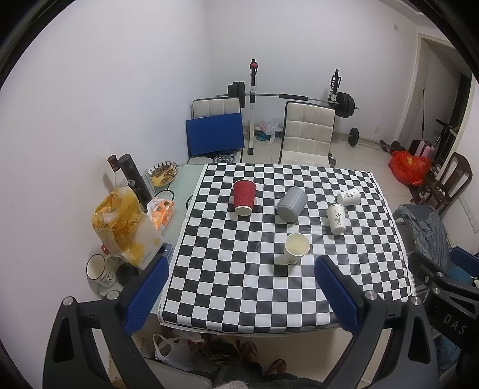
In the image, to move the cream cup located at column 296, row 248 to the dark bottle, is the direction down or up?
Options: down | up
up

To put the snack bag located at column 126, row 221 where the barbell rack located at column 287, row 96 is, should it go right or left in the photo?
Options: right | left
right

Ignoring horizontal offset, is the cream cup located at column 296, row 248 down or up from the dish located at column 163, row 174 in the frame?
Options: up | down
down

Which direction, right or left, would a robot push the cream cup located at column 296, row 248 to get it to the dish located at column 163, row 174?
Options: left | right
left

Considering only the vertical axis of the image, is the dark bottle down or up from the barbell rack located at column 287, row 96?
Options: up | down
down

